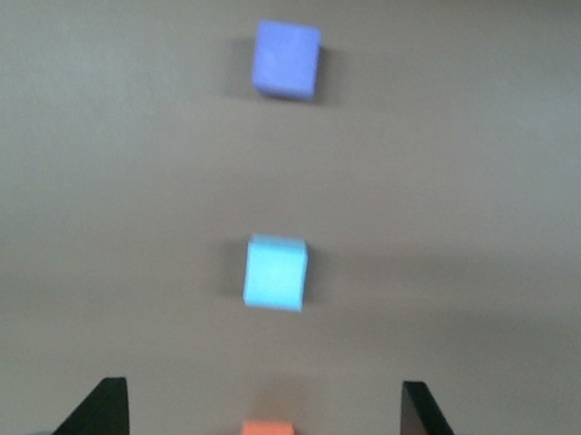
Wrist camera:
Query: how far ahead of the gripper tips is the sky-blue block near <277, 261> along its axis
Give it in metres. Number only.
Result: 0.320
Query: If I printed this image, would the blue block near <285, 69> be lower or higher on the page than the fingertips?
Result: higher
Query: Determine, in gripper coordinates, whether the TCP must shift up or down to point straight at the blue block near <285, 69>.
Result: up
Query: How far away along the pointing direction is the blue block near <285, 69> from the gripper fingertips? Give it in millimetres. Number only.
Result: 311
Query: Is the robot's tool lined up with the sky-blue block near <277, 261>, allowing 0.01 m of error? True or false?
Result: false
